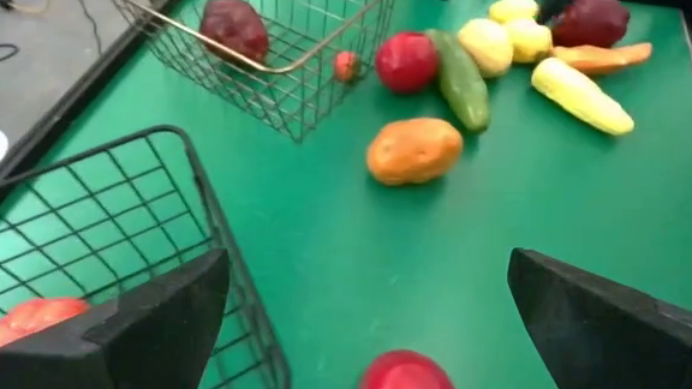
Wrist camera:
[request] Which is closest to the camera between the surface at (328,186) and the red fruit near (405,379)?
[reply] red fruit near (405,379)
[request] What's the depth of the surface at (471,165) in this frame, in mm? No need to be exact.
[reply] 422
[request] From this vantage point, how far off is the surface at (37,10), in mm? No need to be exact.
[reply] 2092
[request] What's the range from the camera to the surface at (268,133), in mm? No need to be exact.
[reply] 446
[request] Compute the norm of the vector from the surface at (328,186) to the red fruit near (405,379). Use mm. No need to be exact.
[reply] 207
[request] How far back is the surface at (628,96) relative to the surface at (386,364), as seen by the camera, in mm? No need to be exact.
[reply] 209
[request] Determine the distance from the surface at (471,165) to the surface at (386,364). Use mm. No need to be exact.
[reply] 238
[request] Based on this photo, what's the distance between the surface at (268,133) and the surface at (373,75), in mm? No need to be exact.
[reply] 157
